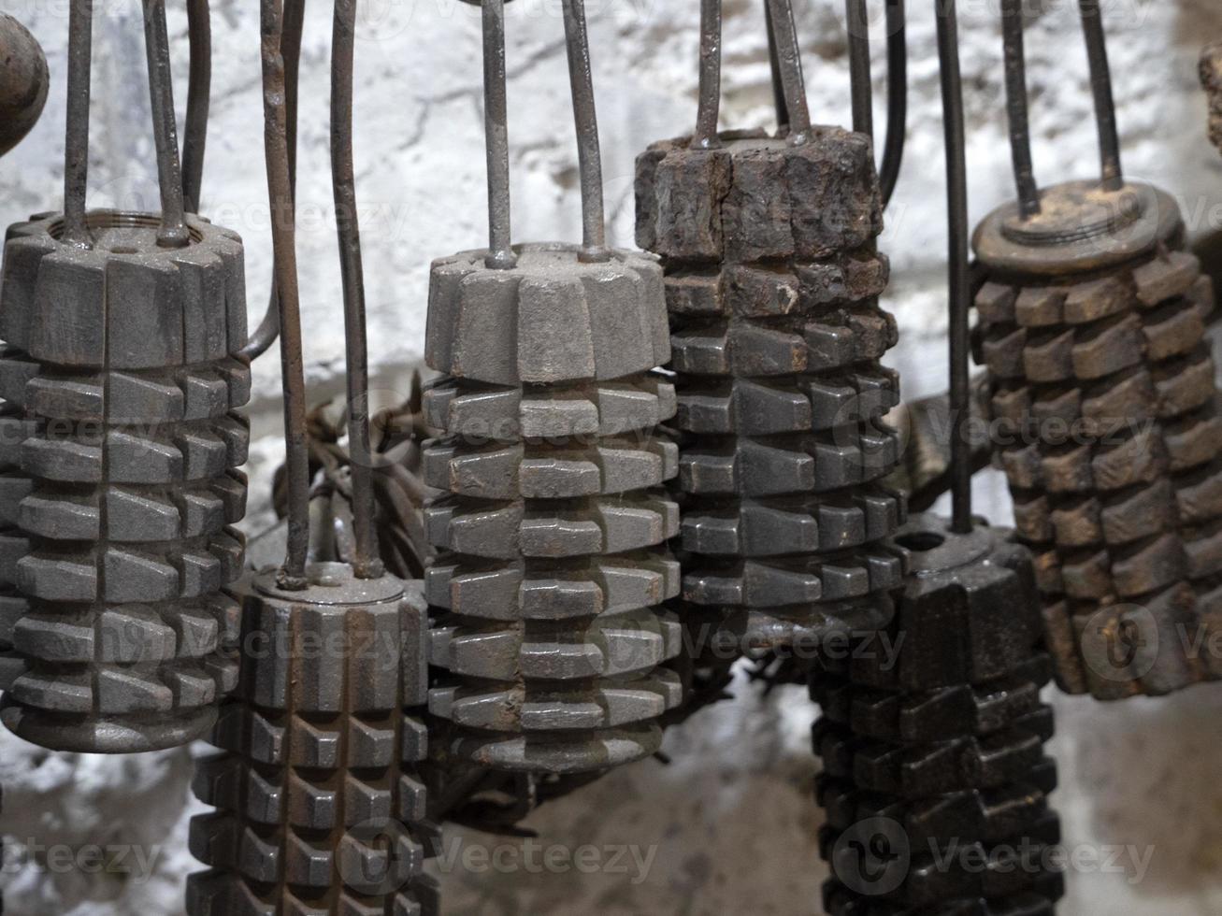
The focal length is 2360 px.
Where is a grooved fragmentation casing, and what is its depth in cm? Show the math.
Location: (549, 508)
Edge pixels: (545, 244), (556, 772)
Apparent size = sqrt((556 - 545)^2 + (772 - 244)^2) = 528 px
True size ≈ 9.4 cm
Distance from the camera = focal length * true size / apparent size = 2360 * 9.4 / 528 = 42.0 cm
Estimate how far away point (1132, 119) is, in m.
0.62
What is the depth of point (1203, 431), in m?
0.49
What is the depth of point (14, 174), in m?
0.52
